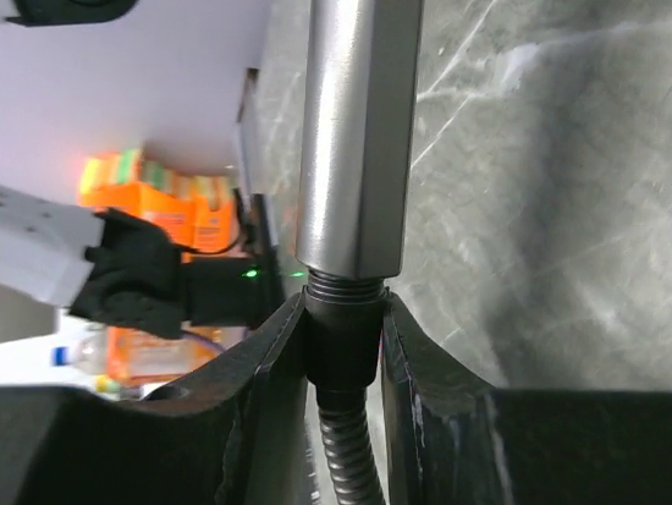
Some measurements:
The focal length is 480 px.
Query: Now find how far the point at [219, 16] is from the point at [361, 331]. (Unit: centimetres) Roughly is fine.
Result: 50 cm
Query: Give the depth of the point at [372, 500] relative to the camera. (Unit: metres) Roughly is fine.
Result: 0.13 m
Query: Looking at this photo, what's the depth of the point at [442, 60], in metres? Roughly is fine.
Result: 0.18 m
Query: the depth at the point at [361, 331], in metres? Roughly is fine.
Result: 0.12 m
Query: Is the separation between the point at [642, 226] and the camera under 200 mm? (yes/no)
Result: yes
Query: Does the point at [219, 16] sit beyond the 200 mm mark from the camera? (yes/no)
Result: yes
